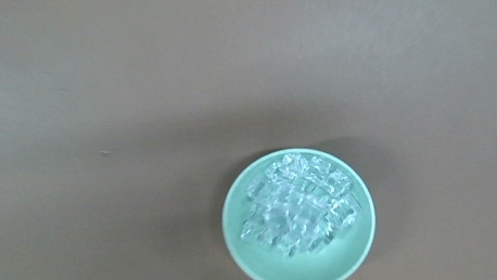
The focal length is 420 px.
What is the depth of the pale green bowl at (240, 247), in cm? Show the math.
Real size ≈ 13.6 cm
Edge pixels: (221, 221), (376, 221)
Apparent size = 376 − 221 = 155 px
Depth = focal length × real size / apparent size = 420 × 13.6 / 155 = 36.9 cm
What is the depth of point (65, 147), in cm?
41.2
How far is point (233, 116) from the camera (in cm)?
40.1
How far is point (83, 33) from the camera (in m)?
0.388
